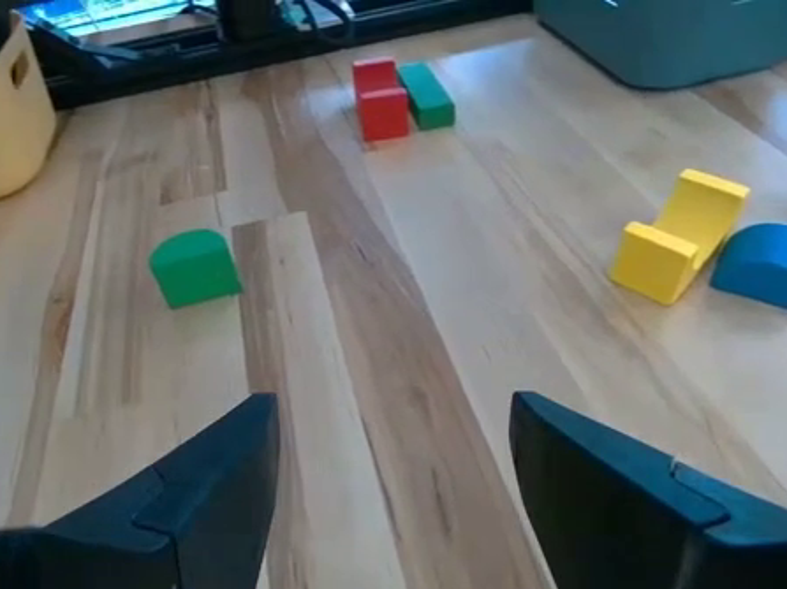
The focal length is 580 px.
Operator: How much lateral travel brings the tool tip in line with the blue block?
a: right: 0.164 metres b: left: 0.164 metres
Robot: a
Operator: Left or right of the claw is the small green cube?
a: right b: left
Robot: b
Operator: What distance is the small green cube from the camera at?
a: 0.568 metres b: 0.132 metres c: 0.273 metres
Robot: c
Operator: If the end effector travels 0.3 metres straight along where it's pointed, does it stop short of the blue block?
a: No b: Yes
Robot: a
